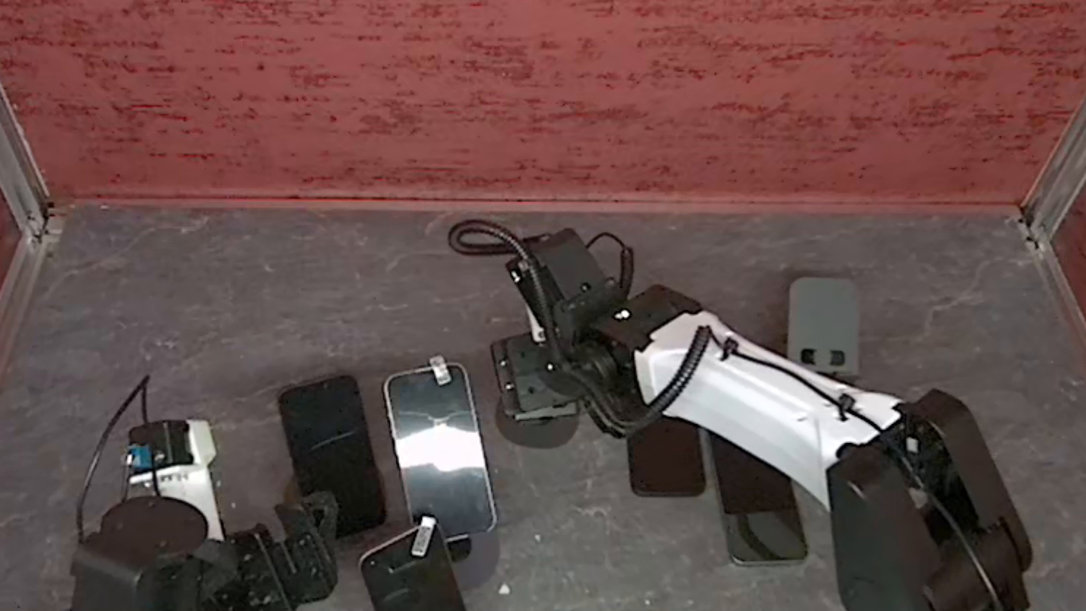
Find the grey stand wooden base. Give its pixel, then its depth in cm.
(823, 310), 103.8 cm
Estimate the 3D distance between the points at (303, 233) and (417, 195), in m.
0.145
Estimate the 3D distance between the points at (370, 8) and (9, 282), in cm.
54.3
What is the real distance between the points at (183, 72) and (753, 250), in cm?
65.5
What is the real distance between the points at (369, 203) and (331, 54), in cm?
22.0
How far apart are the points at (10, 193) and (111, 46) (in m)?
0.252
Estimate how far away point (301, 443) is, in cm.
91.1
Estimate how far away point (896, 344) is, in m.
1.117
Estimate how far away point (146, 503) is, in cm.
60.2
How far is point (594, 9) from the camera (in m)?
1.050
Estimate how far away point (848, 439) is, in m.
0.589
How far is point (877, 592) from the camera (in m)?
0.578
